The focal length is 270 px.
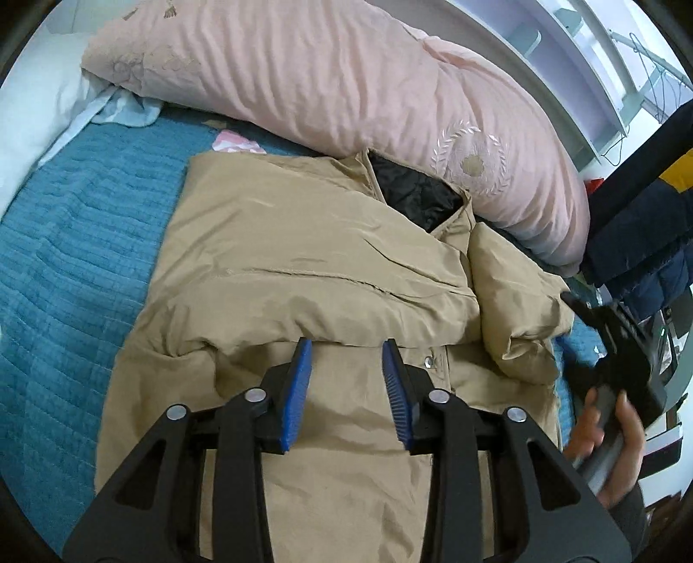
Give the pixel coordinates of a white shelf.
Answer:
(563, 56)

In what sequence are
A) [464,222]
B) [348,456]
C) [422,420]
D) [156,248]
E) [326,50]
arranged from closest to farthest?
[422,420], [348,456], [156,248], [326,50], [464,222]

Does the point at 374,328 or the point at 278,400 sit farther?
the point at 374,328

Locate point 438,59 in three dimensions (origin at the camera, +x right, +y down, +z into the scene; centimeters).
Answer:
(13.2, -31.4, 26.5)

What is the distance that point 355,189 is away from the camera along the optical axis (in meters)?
0.274

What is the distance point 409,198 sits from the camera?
0.292m

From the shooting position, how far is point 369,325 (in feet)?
0.598

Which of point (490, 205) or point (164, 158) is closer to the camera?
point (164, 158)

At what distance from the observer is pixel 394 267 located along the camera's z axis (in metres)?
0.205

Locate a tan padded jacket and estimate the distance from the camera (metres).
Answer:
(303, 269), 0.179 metres

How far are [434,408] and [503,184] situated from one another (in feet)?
1.141

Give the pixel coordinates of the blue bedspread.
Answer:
[78,269]

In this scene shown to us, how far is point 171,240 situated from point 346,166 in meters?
0.203

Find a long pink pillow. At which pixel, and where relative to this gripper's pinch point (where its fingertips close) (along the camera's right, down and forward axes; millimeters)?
[347,78], offset (1, -248, 94)

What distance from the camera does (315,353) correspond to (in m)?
0.174

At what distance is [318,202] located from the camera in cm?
21.2

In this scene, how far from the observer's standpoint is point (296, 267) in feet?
0.583

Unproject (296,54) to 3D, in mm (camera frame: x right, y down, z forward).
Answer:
(-53, -234, 201)

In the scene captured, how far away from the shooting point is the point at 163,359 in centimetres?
13.4

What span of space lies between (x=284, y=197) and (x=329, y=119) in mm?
122

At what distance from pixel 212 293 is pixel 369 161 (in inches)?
8.56
